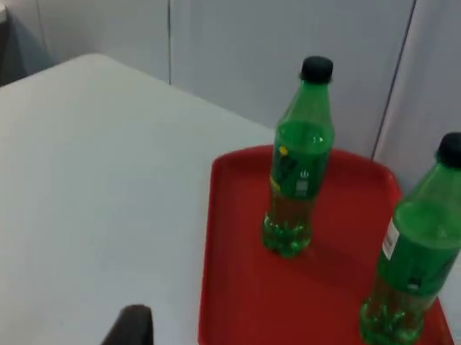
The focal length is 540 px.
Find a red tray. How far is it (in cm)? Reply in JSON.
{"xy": [279, 317], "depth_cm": 58.1}
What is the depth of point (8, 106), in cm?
93.5
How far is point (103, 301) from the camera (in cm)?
60.0
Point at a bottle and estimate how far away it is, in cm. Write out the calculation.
Position in the image: (305, 129)
Endpoints: (274, 151), (326, 161)
Apparent span = √((326 − 274)² + (161 − 151)²) = 53 px
Actual span ≈ 5.5 cm
Depth = focal length × actual span ÷ apparent span = 540 × 5.5 ÷ 53 = 56.0 cm
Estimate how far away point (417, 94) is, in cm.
68.6
